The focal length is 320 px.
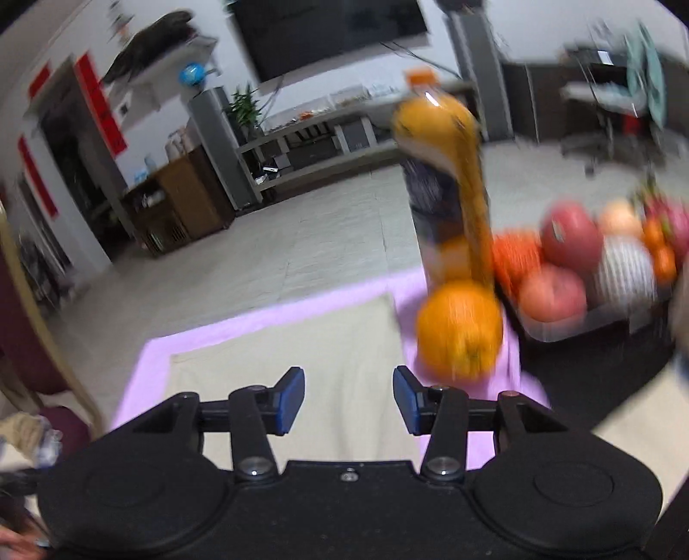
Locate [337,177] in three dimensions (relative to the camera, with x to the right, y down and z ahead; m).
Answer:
(-0.098, -0.844, 2.137)

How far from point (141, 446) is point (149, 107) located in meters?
2.789

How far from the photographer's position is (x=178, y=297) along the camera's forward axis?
161.9 centimetres

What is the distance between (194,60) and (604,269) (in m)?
2.577

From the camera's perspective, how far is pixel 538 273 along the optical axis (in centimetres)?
31.9

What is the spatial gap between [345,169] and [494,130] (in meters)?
1.110

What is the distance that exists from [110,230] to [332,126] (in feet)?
10.049

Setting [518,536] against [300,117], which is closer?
[518,536]

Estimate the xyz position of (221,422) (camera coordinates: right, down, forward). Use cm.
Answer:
(-3.9, 3.7, 8.4)

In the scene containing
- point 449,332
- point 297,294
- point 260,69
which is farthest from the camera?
point 260,69

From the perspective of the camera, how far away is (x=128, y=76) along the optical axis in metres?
1.518

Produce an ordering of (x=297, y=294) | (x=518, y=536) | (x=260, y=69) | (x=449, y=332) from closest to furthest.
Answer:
(x=518, y=536) < (x=449, y=332) < (x=297, y=294) < (x=260, y=69)

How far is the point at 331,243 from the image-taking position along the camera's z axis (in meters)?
1.473

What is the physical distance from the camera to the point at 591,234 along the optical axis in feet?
0.899

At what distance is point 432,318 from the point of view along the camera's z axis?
0.974 feet

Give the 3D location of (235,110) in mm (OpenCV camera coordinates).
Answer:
(-810, -1312, 1863)

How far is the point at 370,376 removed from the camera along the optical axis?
361 mm

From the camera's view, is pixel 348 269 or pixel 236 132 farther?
pixel 236 132

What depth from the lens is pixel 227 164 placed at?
201.4 cm

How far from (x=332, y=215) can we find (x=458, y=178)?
1.492 meters

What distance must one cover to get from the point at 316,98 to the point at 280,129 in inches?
13.74

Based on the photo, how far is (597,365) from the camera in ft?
0.893
